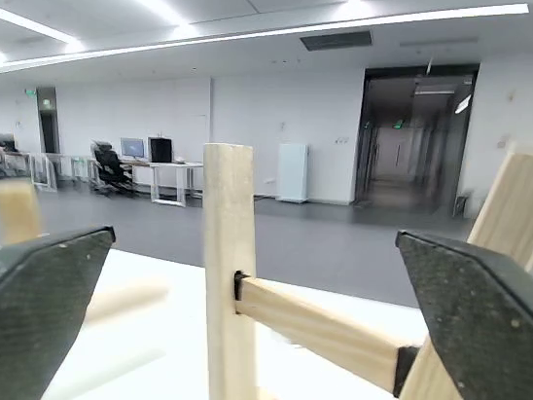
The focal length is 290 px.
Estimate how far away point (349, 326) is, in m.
0.162
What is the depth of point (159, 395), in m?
0.270
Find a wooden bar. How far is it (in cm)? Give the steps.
Position in the image: (355, 347)
Endpoints: (240, 286), (395, 367)
Span in the image = √((395 − 240)² + (367 − 286)²) = 175 px
Real span ≈ 10.6 cm
Distance from the camera = focal length × real span / span in the image = 290 × 10.6 / 175 = 17.6 cm
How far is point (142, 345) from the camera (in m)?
0.339
